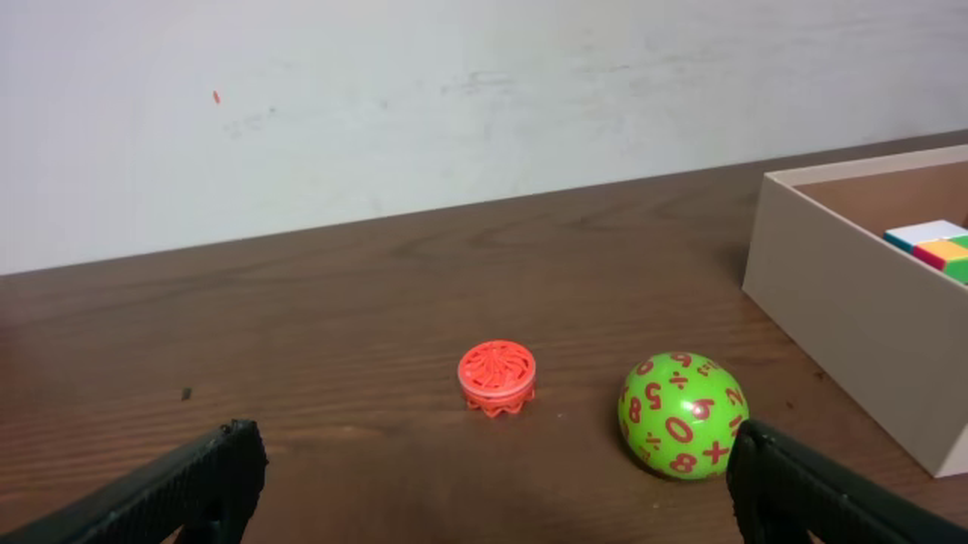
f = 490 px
<question>How far must I translate sideways so my jaws align with the orange disc at <495, 369>?</question>
<answer>right 0.5 centimetres</answer>
<question>How far must I translate sideways so my jaws align with the ball at <684, 410>?</question>
<answer>right 9.5 centimetres</answer>
<question>How far is the orange disc at <495, 369> in front of your fingers, counting only the direction they point?</question>
<answer>19.0 centimetres</answer>
